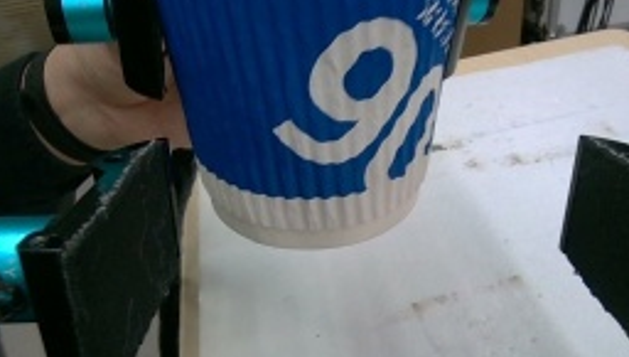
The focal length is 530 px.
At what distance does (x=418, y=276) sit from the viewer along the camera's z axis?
36.0 centimetres

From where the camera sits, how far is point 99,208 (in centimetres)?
8.1

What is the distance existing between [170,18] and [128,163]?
32 mm

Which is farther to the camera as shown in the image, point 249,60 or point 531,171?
point 531,171

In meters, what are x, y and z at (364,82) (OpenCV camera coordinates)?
(0.010, -0.018, 0.104)

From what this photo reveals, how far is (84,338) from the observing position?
0.07 meters

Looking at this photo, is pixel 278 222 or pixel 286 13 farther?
pixel 278 222

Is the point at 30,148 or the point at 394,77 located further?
the point at 30,148

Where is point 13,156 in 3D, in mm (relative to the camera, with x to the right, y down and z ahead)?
(-162, -12, 291)

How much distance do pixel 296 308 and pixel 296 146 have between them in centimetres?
25.8

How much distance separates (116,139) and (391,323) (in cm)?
19.3

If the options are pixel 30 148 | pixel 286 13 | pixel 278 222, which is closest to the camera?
pixel 286 13

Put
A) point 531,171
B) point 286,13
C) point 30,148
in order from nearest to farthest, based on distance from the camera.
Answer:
point 286,13, point 30,148, point 531,171

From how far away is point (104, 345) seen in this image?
80mm

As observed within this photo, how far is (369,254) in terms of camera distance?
386 mm

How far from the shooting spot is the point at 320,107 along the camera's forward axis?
0.11 meters

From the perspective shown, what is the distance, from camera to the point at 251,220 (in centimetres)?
12.8

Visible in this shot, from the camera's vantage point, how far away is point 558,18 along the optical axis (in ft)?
6.45

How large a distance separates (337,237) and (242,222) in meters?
0.02

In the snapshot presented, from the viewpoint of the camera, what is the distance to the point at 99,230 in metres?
0.08

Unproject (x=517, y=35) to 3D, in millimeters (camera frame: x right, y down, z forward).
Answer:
(770, -540, 2022)

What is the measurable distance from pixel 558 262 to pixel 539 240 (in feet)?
0.08
